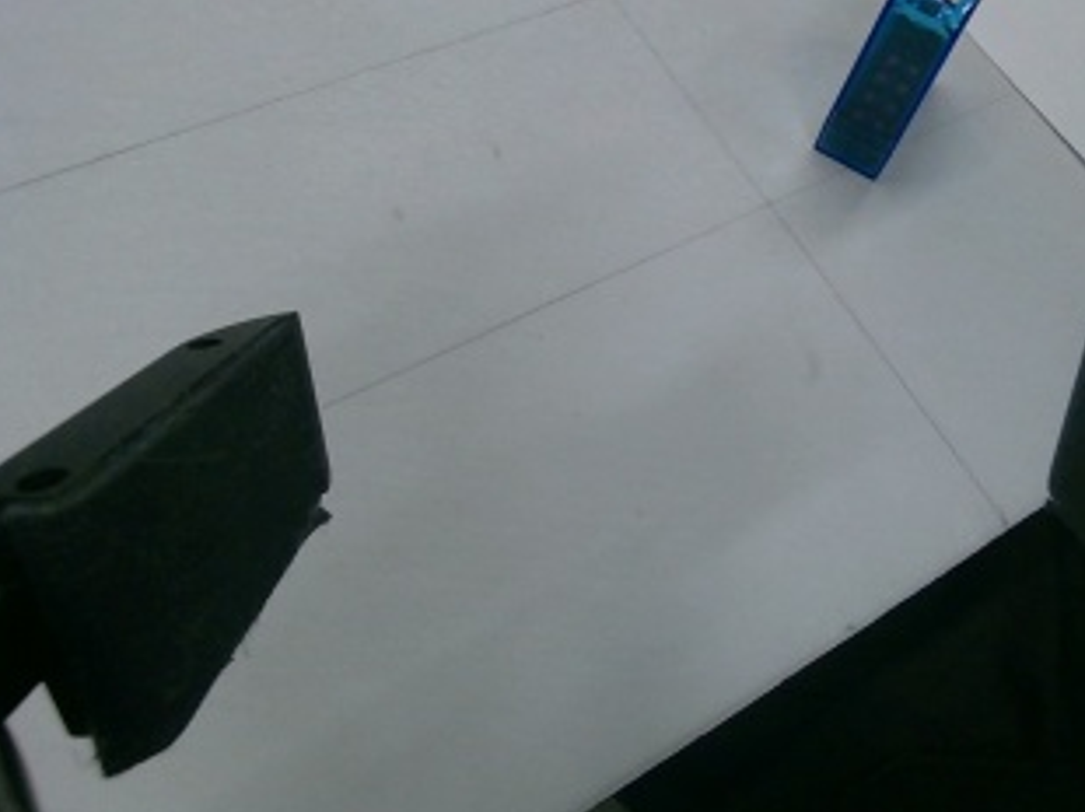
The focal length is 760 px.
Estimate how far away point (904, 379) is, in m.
0.20
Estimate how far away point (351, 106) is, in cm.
21.0
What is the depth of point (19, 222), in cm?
18.3
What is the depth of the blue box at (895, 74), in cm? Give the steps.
True size ≈ 1.9 cm
Edges: (860, 54), (924, 90)
Size in the image = √((924 - 860)² + (90 - 54)²) = 73 px
Depth = focal length × true size / size in the image = 760 × 1.9 / 73 = 19.8 cm
